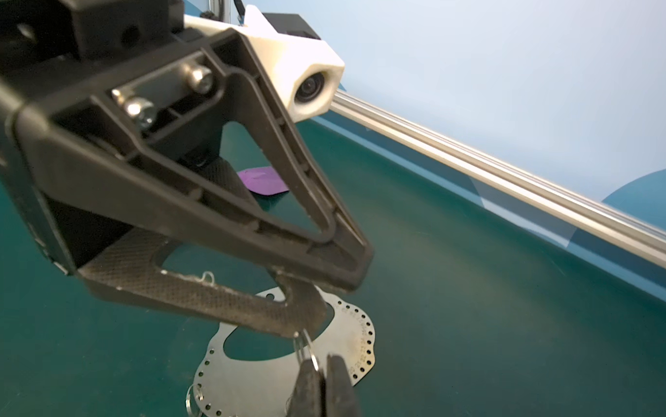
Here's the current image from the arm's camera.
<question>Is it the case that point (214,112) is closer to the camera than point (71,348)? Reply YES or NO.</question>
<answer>YES</answer>
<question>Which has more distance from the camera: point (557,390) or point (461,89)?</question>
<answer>Of the pair point (461,89) and point (557,390), the one farther out is point (461,89).</answer>
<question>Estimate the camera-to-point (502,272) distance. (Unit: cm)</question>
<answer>Relative to the camera, point (502,272) sits at a depth of 44.2 cm.</answer>
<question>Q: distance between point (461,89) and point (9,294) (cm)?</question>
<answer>From point (461,89) to point (9,294) it is 59.6 cm.</answer>
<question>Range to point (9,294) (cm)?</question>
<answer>From the lens, point (9,294) is about 29.6 cm away.</answer>
